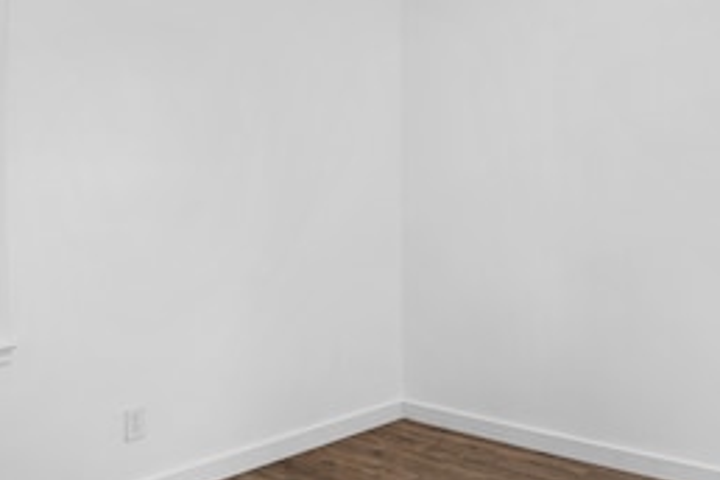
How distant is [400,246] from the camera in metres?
4.88

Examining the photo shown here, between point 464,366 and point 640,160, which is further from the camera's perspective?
point 464,366

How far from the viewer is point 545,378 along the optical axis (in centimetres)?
423

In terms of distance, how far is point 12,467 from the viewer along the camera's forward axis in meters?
3.61

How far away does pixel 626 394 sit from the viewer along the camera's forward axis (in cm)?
390

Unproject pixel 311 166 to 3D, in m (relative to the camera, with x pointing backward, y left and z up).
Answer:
(-4.47, 0.21, 0.36)

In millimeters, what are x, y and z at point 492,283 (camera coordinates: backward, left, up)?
(-4434, -673, -216)

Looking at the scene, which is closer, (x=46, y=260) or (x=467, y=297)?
(x=46, y=260)

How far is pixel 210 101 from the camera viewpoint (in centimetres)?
407

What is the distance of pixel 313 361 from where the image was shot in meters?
4.53

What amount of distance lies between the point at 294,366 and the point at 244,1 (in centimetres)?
172

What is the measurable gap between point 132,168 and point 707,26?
243cm

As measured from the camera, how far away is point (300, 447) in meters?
4.46

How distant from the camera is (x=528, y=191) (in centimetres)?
424

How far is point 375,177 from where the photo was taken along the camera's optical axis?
4.75 meters

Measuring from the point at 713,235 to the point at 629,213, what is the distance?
422 mm

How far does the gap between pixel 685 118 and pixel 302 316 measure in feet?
6.74

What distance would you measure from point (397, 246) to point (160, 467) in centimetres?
161

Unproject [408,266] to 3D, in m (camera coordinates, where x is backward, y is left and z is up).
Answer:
(-4.86, -0.28, -0.14)

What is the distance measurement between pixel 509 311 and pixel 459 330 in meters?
0.36
